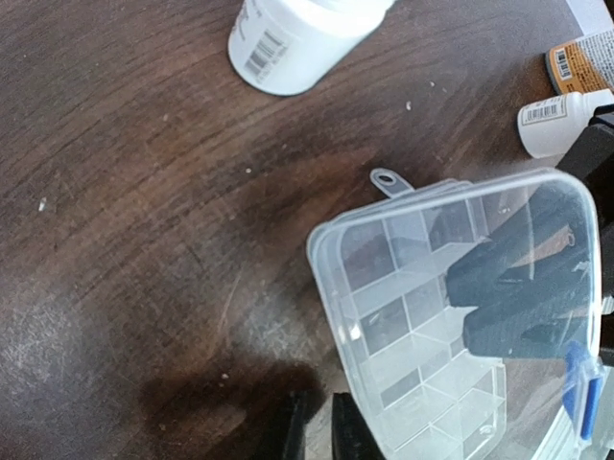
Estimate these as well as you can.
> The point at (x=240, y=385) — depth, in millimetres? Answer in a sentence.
The depth of the point at (x=240, y=385) is 88 millimetres.
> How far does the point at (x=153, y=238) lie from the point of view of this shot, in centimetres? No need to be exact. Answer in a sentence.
Measured from the camera, the point at (x=153, y=238) is 8 centimetres away.
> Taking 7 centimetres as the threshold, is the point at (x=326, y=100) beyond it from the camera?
yes
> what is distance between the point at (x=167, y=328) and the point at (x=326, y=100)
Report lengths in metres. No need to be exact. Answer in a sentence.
The estimated distance from the point at (x=326, y=100) to the point at (x=167, y=328) is 0.09 metres.
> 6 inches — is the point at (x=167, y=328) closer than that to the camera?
yes
